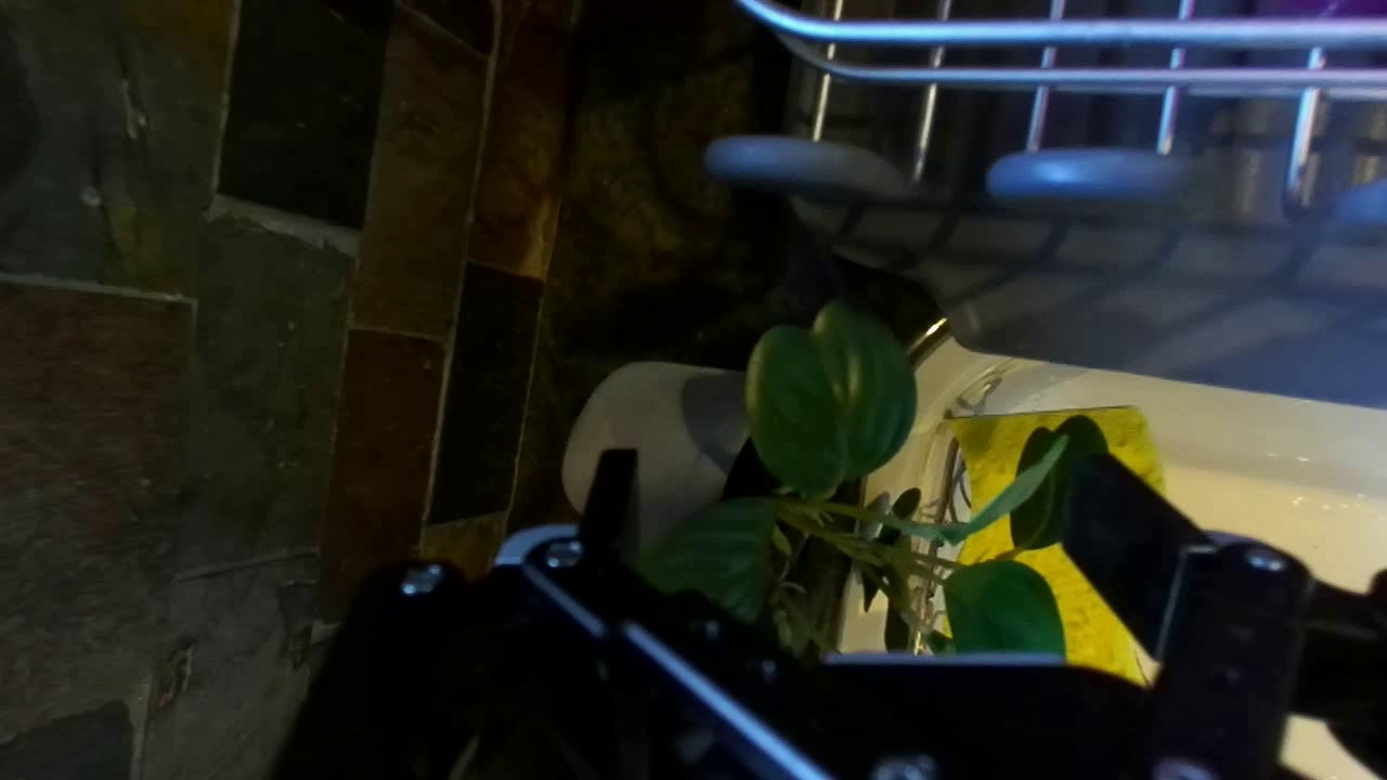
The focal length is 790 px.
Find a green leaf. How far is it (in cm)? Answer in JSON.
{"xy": [999, 599], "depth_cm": 21.0}
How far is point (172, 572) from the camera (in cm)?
20.5
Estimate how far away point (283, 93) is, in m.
0.213
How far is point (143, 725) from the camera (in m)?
0.205
